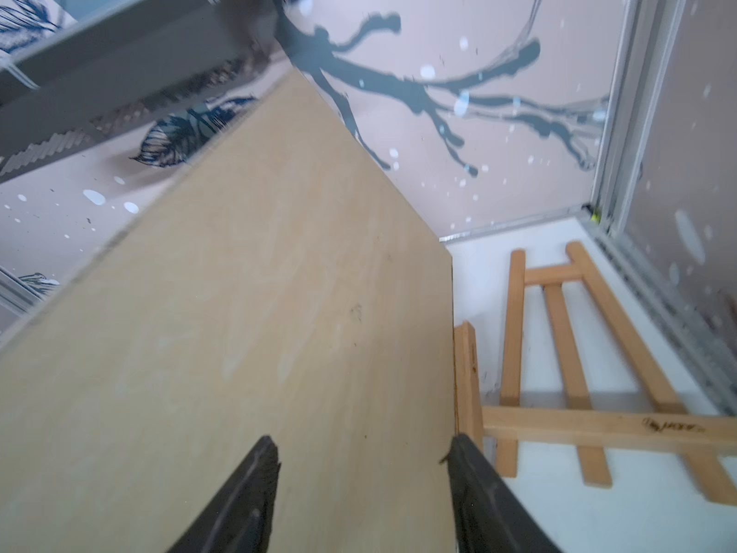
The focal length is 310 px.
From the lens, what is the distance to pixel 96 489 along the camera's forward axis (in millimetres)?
110

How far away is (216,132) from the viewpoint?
482 millimetres

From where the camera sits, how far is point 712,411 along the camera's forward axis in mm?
293

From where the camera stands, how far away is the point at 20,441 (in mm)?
99

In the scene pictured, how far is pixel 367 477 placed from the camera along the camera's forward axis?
0.675 ft

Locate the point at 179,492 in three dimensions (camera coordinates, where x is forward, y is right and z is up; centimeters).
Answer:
(12.8, -7.8, -8.4)

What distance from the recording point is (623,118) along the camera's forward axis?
16.82 inches

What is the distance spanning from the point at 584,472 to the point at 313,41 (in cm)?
53.9

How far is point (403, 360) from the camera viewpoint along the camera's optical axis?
0.281 meters

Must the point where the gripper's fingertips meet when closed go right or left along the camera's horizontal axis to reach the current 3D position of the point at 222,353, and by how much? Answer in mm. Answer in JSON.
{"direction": "left", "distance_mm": 75}

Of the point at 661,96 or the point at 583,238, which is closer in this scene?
the point at 661,96

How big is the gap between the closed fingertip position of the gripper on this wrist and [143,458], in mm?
94

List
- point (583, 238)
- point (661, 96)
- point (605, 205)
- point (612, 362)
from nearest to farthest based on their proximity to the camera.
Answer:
point (612, 362) → point (661, 96) → point (583, 238) → point (605, 205)

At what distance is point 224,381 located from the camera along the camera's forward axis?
156mm

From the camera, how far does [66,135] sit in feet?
1.065

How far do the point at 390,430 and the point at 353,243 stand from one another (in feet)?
0.484

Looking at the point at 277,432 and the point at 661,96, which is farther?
the point at 661,96

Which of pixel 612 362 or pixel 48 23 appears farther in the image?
pixel 48 23

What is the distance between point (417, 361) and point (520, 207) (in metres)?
0.383

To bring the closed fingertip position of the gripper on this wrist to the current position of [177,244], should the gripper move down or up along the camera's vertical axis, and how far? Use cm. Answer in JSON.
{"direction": "up", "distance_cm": 6.5}

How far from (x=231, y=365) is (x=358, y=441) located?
101 millimetres

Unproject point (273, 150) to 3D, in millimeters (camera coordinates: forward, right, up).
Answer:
(239, -74, 91)

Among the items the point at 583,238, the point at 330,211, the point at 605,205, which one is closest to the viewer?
the point at 330,211

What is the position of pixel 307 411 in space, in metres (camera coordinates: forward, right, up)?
(0.187, -0.037, -0.076)

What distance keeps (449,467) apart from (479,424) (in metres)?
0.235

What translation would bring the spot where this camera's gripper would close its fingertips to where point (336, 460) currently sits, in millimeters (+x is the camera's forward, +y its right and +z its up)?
(96, -19, -56)

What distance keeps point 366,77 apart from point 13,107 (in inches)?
15.12
